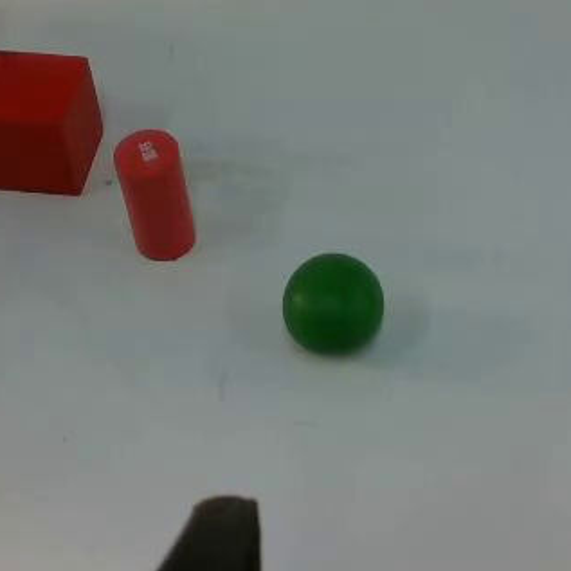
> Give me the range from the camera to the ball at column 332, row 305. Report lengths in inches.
Its depth is about 17.5 inches.
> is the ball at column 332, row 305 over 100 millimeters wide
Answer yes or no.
no
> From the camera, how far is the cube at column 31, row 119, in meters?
Its depth is about 0.499 meters.
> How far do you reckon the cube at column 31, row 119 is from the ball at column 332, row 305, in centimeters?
Roughly 16.8 centimeters.
